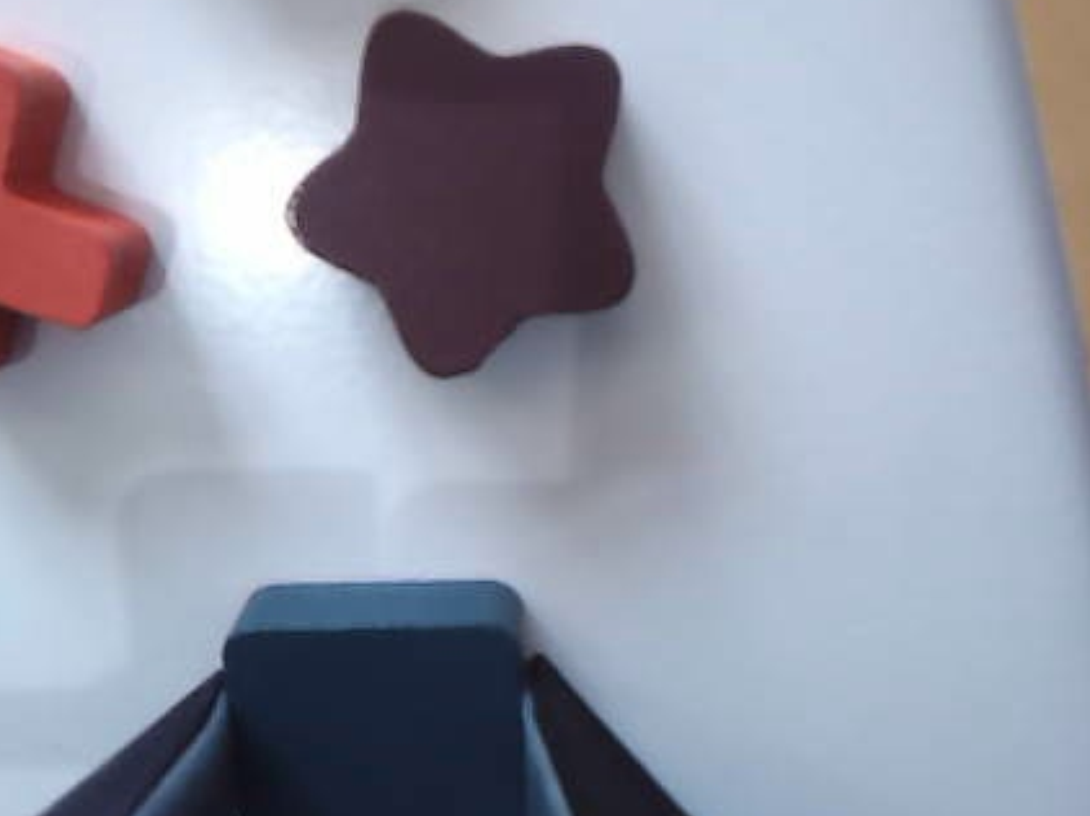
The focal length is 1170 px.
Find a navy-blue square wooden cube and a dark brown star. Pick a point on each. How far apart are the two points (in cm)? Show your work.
Navy-blue square wooden cube: at (373, 690), depth ≈ 12.3 cm
Dark brown star: at (461, 197), depth ≈ 11.4 cm
Gap in the image plane ≈ 5.0 cm
Depth gap = 12.3 - 11.4 = 0.9 cm
Distance = sqrt(gap in the image plane^2 + depth gap^2) = sqrt(5.0^2 + 0.9^2) = 5.1 cm
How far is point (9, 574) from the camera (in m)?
0.147
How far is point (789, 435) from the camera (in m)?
0.133
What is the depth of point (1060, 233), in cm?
12.0
